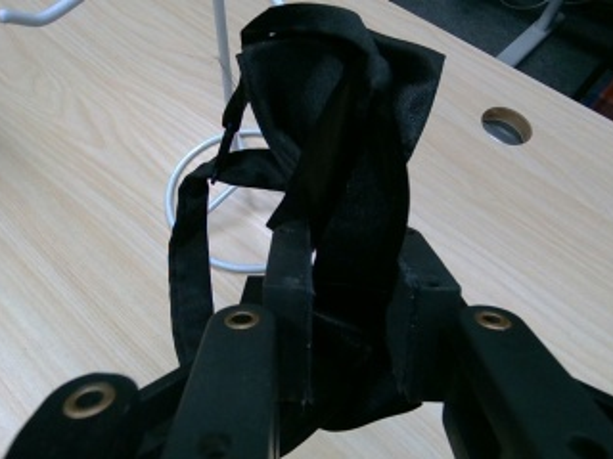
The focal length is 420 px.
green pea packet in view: no
black cloth strap pixel: <334, 123>
